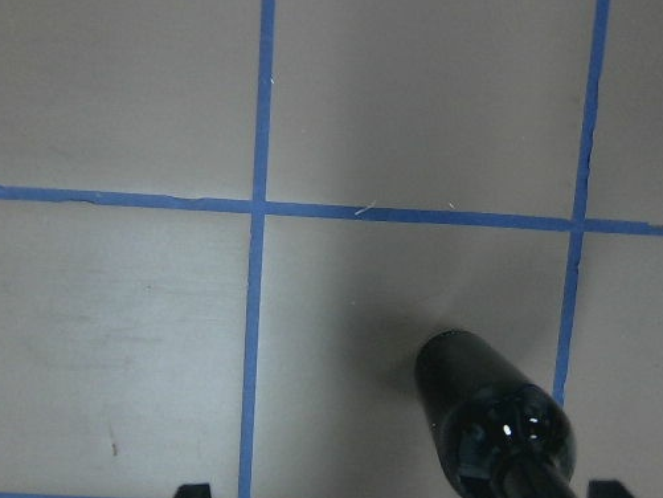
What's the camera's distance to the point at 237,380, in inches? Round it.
I'd say 19 inches.

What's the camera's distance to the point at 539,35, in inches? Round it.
I'd say 18 inches.

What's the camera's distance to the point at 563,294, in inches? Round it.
I'd say 18 inches.

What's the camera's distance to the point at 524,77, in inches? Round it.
I'd say 18 inches.

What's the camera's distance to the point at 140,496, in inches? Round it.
I'd say 19 inches.

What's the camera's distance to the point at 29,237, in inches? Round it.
I'd say 18 inches.

